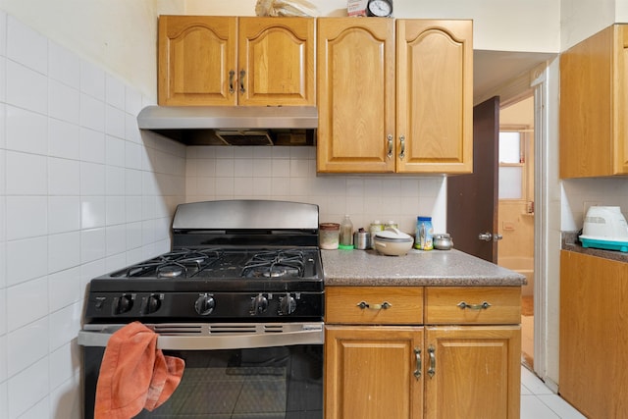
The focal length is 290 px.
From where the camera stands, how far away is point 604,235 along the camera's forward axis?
5.04ft

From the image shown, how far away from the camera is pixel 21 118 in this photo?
73 cm

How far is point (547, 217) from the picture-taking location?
181 centimetres

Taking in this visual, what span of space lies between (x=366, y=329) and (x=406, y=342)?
0.54 ft

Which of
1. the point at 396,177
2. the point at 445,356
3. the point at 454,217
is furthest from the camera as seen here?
the point at 454,217

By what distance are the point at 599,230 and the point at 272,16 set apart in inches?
81.2

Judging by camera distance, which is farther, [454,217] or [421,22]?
[454,217]

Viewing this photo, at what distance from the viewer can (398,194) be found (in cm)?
177

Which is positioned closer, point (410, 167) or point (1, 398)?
point (1, 398)

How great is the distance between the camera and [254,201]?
1636 millimetres

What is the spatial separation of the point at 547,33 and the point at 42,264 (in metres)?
2.64

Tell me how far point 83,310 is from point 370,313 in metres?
0.98

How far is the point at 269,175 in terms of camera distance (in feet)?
5.70

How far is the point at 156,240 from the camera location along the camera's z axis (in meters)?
1.41

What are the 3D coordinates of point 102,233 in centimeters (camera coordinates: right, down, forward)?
(-75, 8, 102)

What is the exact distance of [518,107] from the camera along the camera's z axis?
345 centimetres

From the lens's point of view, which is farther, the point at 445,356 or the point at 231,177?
the point at 231,177

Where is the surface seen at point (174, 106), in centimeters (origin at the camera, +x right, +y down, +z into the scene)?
(-66, -48, 135)

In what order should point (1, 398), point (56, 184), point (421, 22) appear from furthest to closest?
1. point (421, 22)
2. point (56, 184)
3. point (1, 398)

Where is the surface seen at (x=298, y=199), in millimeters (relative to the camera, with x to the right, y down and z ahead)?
(-92, -59, 1739)

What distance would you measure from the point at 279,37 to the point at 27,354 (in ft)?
4.92

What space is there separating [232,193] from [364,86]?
0.96 metres

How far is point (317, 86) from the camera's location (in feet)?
4.65
